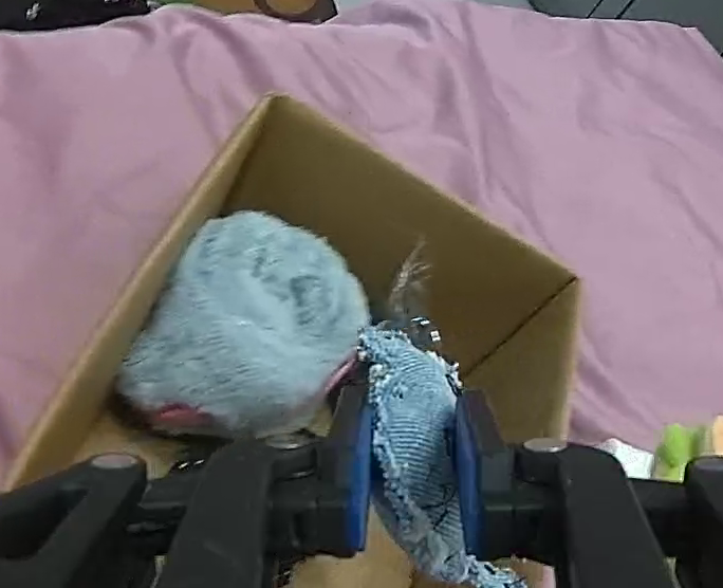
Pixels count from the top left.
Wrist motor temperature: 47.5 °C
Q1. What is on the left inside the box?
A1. It is a fluffy grey-blue item that looks like a plush.

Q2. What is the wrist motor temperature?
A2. The wrist motor temperature is 47.5 °C.

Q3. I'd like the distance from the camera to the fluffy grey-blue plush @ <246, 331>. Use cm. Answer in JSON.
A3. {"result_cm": 26.9}

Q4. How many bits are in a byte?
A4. Eight bits

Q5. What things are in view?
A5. Cardboard box, fluffy grey-blue item, frayed blue fabric, pink cloth, gripper

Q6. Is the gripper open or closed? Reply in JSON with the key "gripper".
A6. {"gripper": "closed"}

